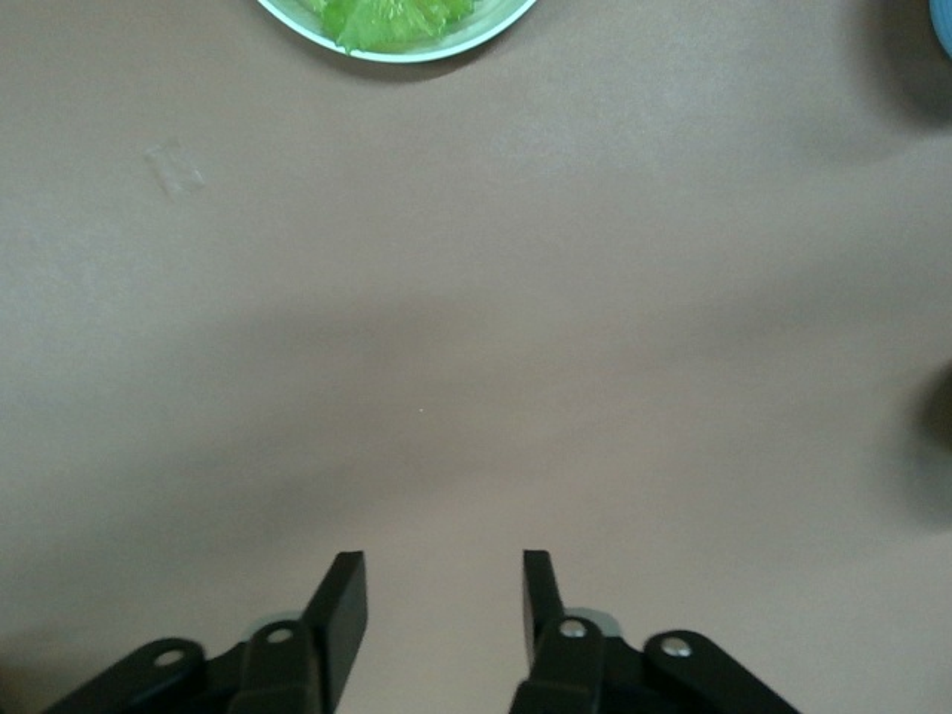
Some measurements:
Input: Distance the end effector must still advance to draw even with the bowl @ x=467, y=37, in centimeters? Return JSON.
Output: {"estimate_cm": 15.4}
